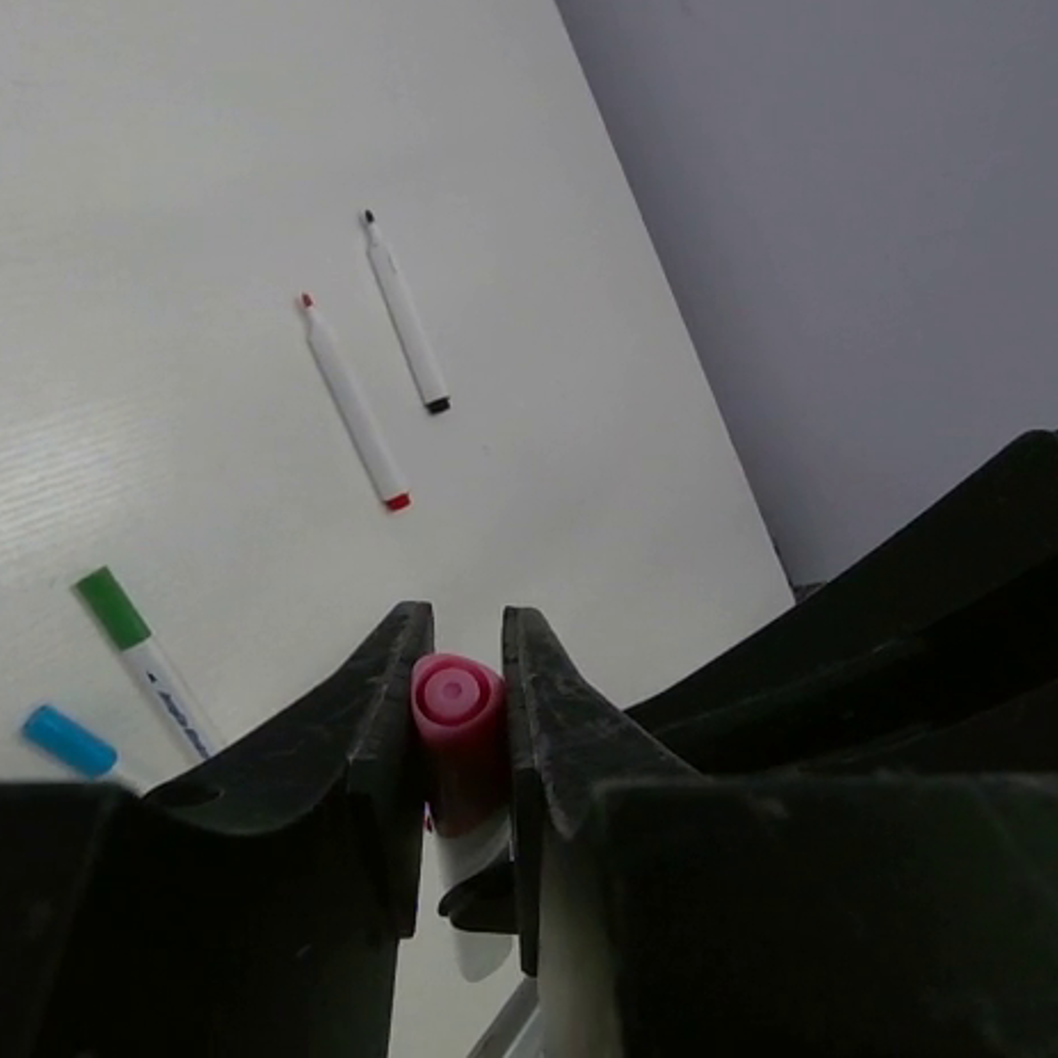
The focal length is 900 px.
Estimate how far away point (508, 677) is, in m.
0.108
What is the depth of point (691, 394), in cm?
69.3
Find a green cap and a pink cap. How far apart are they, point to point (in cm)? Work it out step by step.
Green cap: at (97, 588), depth ≈ 32.1 cm
Pink cap: at (458, 698), depth ≈ 11.2 cm
Gap in the image plane ≈ 14.1 cm
Depth gap = 32.1 - 11.2 = 20.9 cm
Total distance = √(gap in the image plane² + depth gap²) = √(14.1² + 20.9²) = 25.2 cm
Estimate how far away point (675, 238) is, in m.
0.738
